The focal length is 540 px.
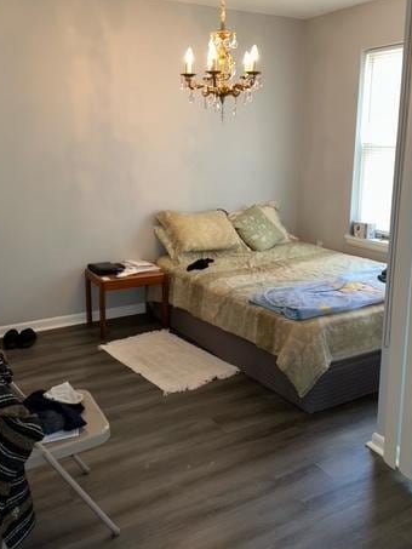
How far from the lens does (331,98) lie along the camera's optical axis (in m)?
5.06

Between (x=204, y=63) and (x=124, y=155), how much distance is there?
3.57 ft

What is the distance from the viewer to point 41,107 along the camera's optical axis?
4075 millimetres

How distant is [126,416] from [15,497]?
1.27 meters

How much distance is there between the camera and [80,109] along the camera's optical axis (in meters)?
4.23

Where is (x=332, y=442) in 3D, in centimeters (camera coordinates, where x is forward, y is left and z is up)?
(282, -66, -87)

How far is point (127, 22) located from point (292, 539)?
3850mm

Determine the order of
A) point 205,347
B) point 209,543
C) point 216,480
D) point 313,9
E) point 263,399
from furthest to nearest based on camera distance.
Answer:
point 313,9 > point 205,347 > point 263,399 > point 216,480 > point 209,543

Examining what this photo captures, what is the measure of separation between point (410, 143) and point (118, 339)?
2699 millimetres

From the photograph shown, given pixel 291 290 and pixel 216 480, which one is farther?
pixel 291 290

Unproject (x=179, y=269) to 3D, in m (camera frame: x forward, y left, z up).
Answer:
(4.36, 0.21, 0.04)

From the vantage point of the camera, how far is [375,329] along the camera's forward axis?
3273 millimetres

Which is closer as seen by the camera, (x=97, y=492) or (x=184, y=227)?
(x=97, y=492)

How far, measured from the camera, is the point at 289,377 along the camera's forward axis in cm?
311

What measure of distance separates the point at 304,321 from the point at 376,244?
1939 millimetres

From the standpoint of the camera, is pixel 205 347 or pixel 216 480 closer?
pixel 216 480

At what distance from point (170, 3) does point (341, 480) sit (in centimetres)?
384

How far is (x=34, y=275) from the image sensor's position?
428 centimetres

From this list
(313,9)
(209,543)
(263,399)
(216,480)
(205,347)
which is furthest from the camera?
(313,9)

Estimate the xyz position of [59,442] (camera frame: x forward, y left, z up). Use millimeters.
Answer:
(1997, 540, -622)

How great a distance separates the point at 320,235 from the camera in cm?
539

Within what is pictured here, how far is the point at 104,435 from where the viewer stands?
2.06m

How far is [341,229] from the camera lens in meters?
5.13
